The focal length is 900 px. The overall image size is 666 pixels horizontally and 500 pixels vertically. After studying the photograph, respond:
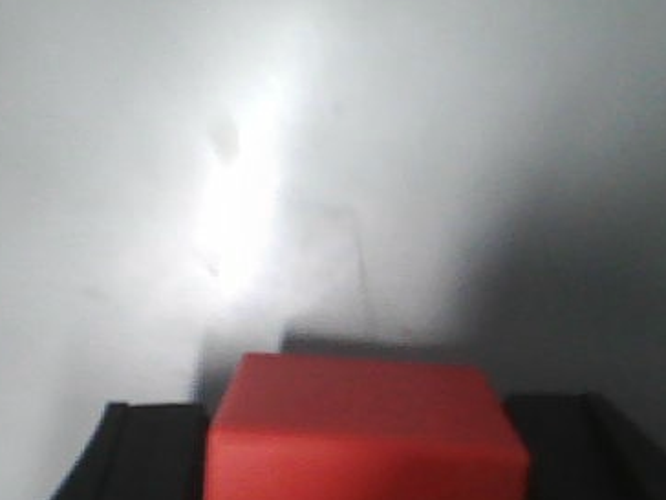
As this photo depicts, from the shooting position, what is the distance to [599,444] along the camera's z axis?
0.344 feet

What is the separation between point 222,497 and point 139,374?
0.181 feet

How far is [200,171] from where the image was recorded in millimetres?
147

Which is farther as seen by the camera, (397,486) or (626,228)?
(626,228)

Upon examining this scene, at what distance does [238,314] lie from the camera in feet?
0.485

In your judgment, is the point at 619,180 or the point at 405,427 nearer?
the point at 405,427

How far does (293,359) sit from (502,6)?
63 mm

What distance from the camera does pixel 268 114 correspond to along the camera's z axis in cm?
14.5

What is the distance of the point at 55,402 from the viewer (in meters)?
0.153

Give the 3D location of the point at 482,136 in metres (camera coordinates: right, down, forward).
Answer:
(0.023, -0.018, 0.141)

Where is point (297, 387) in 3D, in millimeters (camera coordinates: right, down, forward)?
(-5, 17, 115)

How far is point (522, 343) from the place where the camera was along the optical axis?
0.465 ft

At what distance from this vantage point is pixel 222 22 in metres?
0.145

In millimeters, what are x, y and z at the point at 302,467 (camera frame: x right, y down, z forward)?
(-3, 24, 100)

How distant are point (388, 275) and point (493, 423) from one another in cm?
4.4

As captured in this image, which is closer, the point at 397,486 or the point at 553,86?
the point at 397,486

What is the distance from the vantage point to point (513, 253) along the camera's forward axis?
0.141 m

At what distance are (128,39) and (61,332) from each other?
0.049 m

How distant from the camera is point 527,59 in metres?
0.139

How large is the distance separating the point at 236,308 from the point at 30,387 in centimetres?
3.7
